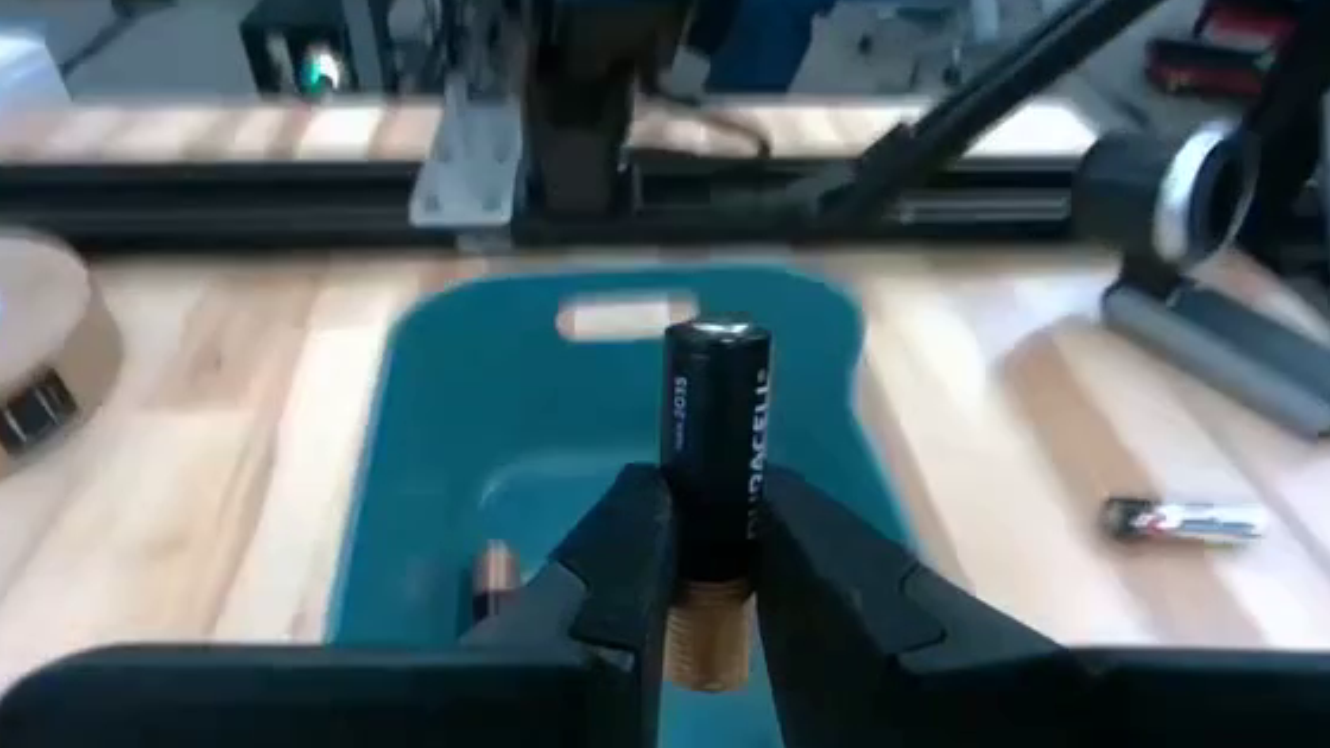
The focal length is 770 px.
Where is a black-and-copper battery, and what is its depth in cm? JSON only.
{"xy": [716, 402], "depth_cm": 9.1}
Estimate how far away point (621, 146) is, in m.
0.37
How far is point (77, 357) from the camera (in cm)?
31.1
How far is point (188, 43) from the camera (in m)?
3.16
